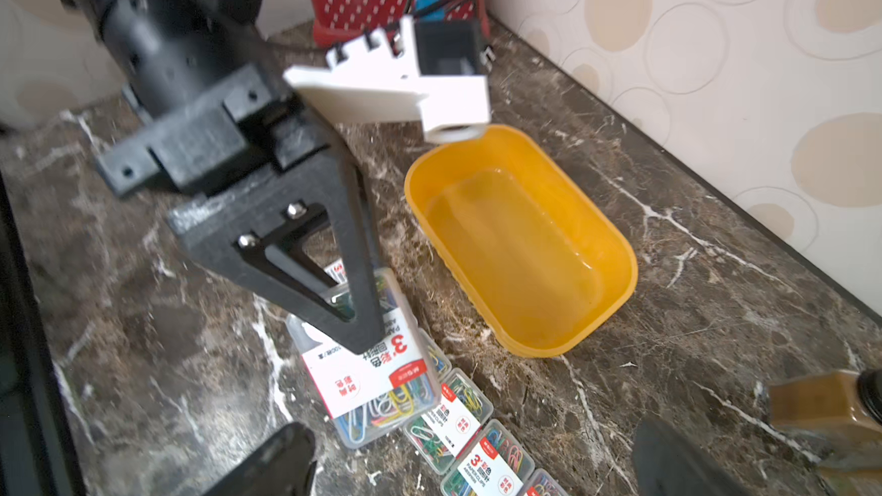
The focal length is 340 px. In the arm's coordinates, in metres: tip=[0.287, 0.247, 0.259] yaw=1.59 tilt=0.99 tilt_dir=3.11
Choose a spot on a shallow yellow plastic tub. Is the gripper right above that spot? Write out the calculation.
Shallow yellow plastic tub: at (538, 256)
Spot straight below the gripper: (454, 448)
Offset right in the image ≈ 0.092 m
Offset up in the image ≈ 0.185 m
Image right, in the arm's axes = (cos(yaw), sin(yaw)) = (cos(1.59), sin(1.59)) = (-0.019, 1.000)
Image up, in the arm's axes = (-sin(yaw), cos(yaw)) = (-1.000, -0.019)
Move = offset right × image right + offset up × image up = 0.092 × (-0.019, 1.000) + 0.185 × (-1.000, -0.019) = (-0.187, 0.088) m
New position = tip + move = (0.287, 0.247) + (-0.187, 0.088) = (0.100, 0.335) m
Length of the move = √((-0.187)² + 0.088²) = 0.207 m
Lined up (within 0.02 m)? 0.207 ≥ 0.02, so no
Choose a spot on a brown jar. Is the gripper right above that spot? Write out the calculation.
Brown jar: at (854, 408)
Spot straight below the gripper: (454, 448)
Offset right in the image ≈ 0.311 m
Offset up in the image ≈ 0.027 m
Image right, in the arm's axes = (cos(yaw), sin(yaw)) = (cos(1.59), sin(1.59)) = (-0.019, 1.000)
Image up, in the arm's axes = (-sin(yaw), cos(yaw)) = (-1.000, -0.019)
Move = offset right × image right + offset up × image up = 0.311 × (-0.019, 1.000) + 0.027 × (-1.000, -0.019) = (-0.033, 0.310) m
New position = tip + move = (0.287, 0.247) + (-0.033, 0.310) = (0.254, 0.557) m
Length of the move = √((-0.033)² + 0.310²) = 0.312 m
Lined up (within 0.02 m)? 0.312 ≥ 0.02, so no
